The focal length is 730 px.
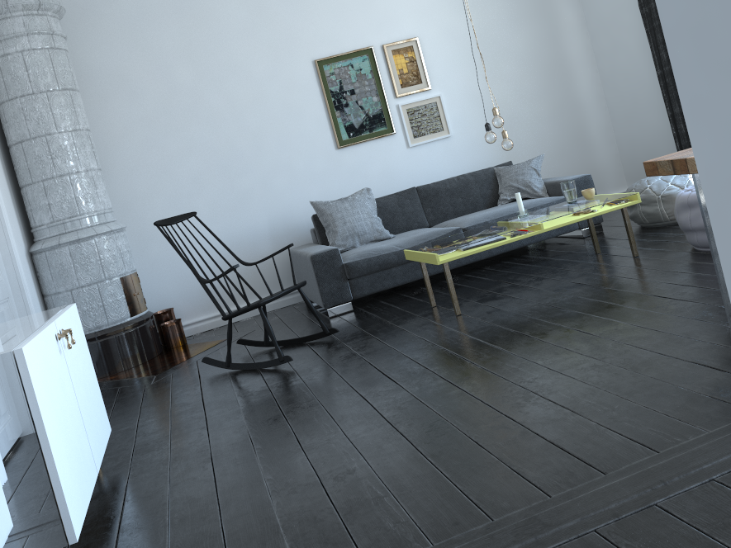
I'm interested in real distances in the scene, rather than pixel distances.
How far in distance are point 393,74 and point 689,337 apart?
420 cm

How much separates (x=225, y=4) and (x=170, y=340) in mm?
2870

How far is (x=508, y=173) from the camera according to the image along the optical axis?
245 inches

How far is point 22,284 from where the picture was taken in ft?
15.9

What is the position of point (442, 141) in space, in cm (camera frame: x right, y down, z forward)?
(71, -123, 665)

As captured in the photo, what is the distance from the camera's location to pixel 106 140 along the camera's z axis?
5912 millimetres

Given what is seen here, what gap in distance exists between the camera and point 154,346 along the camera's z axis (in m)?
5.65

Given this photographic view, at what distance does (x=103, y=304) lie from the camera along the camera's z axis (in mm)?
5373

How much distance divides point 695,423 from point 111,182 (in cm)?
497

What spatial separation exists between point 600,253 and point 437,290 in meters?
1.15

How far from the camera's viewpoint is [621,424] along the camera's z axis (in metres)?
2.36

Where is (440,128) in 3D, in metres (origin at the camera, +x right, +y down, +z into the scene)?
(0.70, -1.35, 6.64)

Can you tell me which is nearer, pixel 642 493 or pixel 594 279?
pixel 642 493

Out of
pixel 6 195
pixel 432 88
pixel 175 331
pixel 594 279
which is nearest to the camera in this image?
pixel 594 279

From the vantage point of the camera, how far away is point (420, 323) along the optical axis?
4.43 metres

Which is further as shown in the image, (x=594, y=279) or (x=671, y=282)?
(x=594, y=279)

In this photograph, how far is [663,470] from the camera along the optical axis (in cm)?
200

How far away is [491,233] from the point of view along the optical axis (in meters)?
10.1

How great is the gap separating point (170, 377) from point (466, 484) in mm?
2983

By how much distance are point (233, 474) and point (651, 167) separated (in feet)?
6.65

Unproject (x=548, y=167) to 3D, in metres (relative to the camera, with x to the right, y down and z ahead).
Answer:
(1.76, -1.03, 6.94)

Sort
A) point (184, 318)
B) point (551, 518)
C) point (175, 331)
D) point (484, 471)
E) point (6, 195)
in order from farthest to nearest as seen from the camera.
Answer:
point (184, 318) → point (175, 331) → point (6, 195) → point (484, 471) → point (551, 518)
